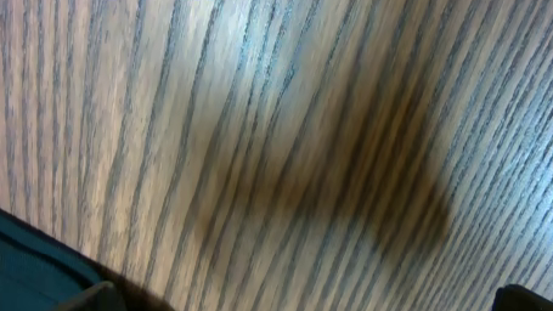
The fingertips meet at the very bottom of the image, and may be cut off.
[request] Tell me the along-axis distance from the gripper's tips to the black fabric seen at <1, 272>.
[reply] 4.4 centimeters
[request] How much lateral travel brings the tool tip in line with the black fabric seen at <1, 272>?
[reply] 11.6 centimeters left
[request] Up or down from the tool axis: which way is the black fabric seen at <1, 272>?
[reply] down
